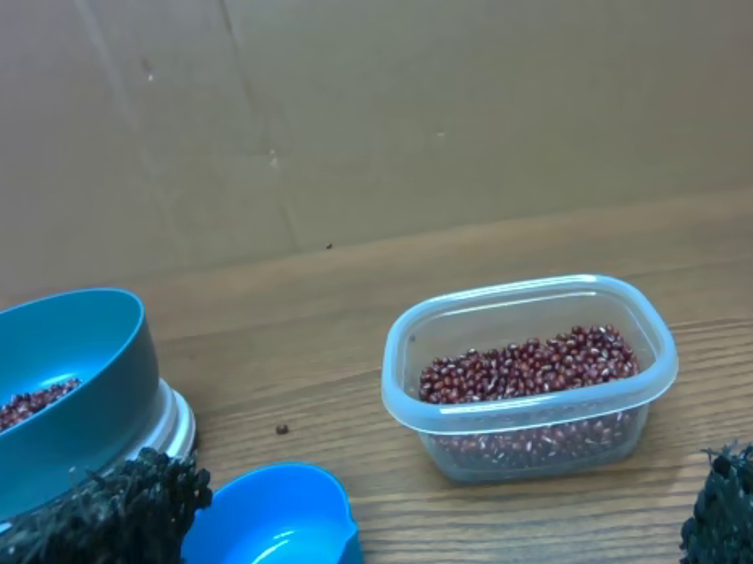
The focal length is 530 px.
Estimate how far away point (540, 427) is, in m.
0.26
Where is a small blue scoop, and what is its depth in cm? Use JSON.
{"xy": [273, 532], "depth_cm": 28.6}
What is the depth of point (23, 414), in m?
0.34
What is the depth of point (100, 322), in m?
0.38
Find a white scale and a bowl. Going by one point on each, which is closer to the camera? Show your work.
White scale: pixel (170, 430), depth ≈ 34.4 cm
Bowl: pixel (490, 437), depth ≈ 26.7 cm
Depths: 26.7 < 34.4
Answer: bowl
